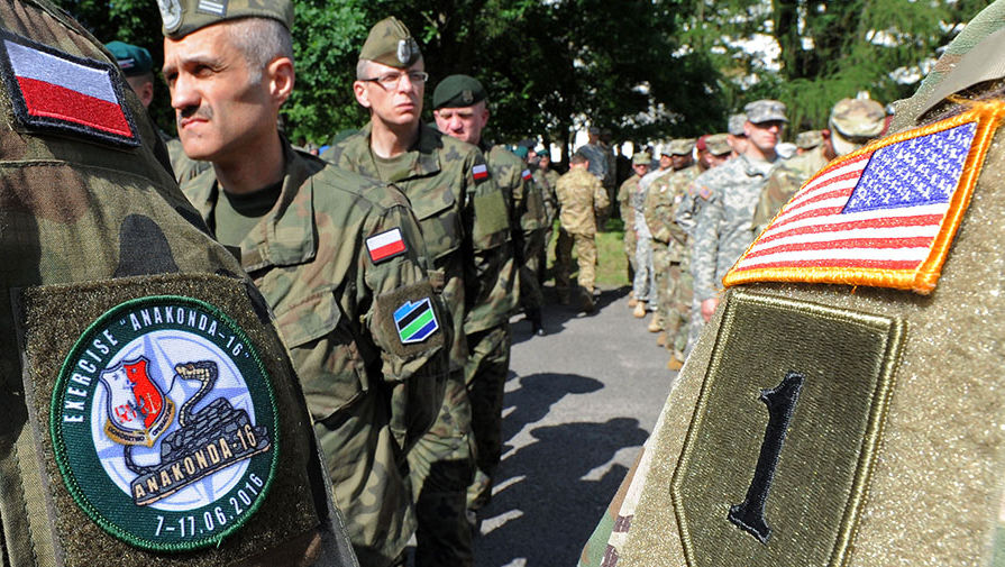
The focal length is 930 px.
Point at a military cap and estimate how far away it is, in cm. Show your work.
Location: (391, 44)
Edge pixels: (366, 37), (421, 53)
Size in pixels = √((421 - 366)² + (53 - 37)²) = 57 px
Physical size ≈ 13.3 cm
Depth = focal length × physical size / size in pixels = 930 × 13.3 / 57 = 217.0 cm
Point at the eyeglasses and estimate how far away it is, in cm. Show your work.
Location: (396, 79)
Edge pixels: (361, 80), (428, 75)
Size in pixels = √((428 - 361)² + (80 - 75)²) = 67 px
Physical size ≈ 15.8 cm
Depth = focal length × physical size / size in pixels = 930 × 15.8 / 67 = 219.3 cm
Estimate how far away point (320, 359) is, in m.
1.47
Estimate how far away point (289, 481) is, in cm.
95.6
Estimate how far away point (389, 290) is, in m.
1.52
